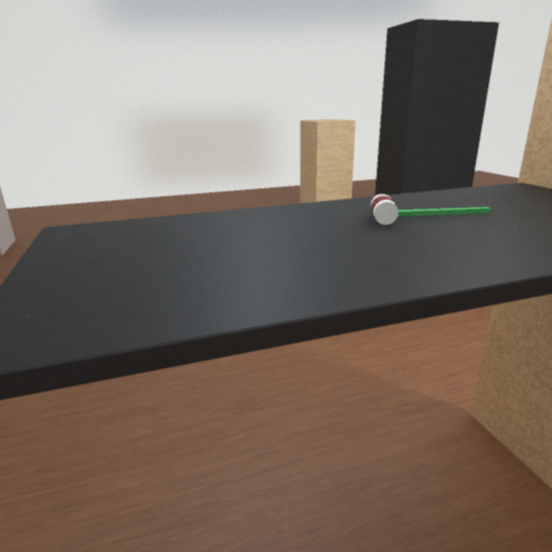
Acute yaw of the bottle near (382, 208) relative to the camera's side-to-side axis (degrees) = 85 degrees
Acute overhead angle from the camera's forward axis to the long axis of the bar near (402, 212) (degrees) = 87 degrees
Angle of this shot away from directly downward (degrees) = 67 degrees
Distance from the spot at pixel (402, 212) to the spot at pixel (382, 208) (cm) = 8.3 cm
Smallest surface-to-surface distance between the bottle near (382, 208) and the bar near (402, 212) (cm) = 0.9 cm
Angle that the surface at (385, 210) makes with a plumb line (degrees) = 0 degrees
